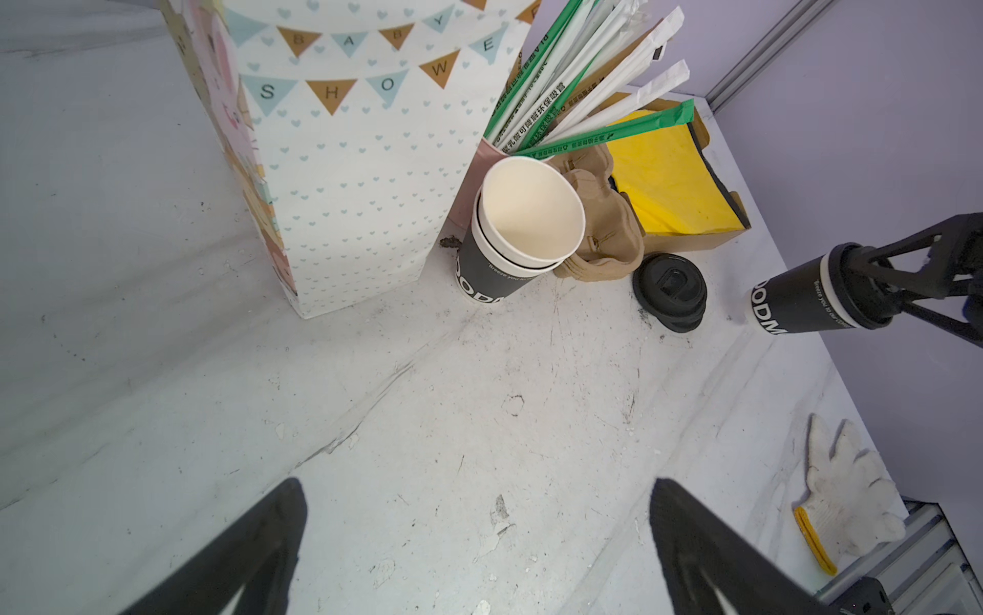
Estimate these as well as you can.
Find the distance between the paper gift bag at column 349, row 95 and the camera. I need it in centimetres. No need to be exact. The paper gift bag at column 349, row 95 sits about 13 cm away.
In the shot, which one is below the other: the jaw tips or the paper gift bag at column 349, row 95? In the shot, the jaw tips are below the paper gift bag at column 349, row 95.
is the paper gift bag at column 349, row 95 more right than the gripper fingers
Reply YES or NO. NO
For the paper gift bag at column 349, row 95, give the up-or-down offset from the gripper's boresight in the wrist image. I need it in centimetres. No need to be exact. Moving 9 cm up aligns it.
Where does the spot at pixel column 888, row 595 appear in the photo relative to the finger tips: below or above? In the photo, the spot at pixel column 888, row 595 is below the finger tips.
